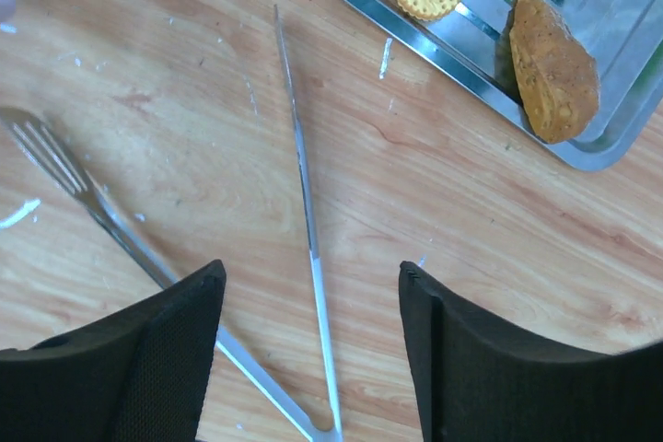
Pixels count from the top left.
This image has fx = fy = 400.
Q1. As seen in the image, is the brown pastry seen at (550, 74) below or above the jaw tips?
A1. Above

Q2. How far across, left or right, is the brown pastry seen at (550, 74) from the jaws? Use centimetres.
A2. 15 to the right

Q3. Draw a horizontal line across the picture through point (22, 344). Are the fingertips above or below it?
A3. Above

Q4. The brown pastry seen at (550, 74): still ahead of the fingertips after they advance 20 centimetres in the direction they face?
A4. No

